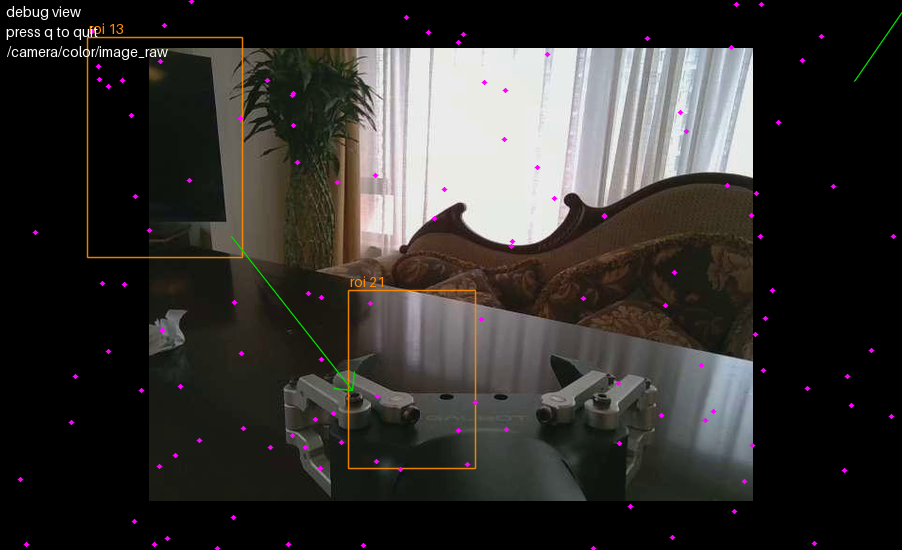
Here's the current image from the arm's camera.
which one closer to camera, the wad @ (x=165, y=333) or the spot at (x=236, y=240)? Looks like the wad @ (x=165, y=333).
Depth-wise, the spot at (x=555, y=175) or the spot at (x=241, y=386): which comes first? I'd say the spot at (x=241, y=386).
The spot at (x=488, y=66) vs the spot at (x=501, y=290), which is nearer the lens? The spot at (x=501, y=290), I think.
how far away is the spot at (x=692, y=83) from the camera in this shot 1.78 meters or so.
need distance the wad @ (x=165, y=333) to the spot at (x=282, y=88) It comes to 1.88 meters.
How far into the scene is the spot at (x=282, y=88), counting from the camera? 1.84 meters.
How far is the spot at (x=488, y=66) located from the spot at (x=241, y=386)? The distance is about 2.35 meters.
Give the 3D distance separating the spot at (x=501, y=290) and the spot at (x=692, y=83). Estimated: 1.41 meters.
